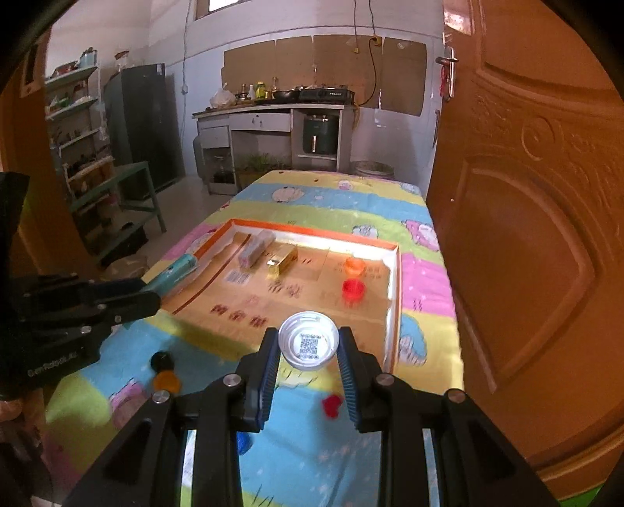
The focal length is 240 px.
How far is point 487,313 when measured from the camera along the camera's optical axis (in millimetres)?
459

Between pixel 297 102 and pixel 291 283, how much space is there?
1406 mm

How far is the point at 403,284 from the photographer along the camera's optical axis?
0.34 meters

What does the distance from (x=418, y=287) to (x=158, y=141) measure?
9.441 ft

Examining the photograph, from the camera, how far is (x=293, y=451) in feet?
0.56

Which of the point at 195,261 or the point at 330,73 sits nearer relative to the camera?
the point at 195,261

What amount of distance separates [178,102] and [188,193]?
1.21m

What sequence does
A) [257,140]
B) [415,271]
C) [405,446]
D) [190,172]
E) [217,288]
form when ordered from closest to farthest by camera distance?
[405,446]
[217,288]
[415,271]
[257,140]
[190,172]

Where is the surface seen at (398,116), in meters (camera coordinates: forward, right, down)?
(1.480, 0.687, -1.213)

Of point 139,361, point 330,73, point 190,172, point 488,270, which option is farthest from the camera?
point 190,172

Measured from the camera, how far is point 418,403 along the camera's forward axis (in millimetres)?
69

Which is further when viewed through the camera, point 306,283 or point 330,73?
point 330,73

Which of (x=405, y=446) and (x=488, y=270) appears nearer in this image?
(x=405, y=446)

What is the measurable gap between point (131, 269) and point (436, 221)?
1149 millimetres

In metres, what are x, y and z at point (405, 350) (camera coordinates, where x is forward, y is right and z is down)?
(0.254, 0.111, 0.091)

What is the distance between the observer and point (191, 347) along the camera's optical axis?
0.25 m

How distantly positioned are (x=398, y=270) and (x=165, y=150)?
2.89 m

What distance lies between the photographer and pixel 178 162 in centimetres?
236.6

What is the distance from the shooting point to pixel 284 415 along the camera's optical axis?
20.0 centimetres

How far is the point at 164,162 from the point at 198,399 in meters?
2.97

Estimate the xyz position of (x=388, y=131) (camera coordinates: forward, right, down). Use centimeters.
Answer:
(158.7, 61.9, -111.5)

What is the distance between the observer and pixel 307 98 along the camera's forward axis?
1200mm

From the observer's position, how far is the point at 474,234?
1.677ft
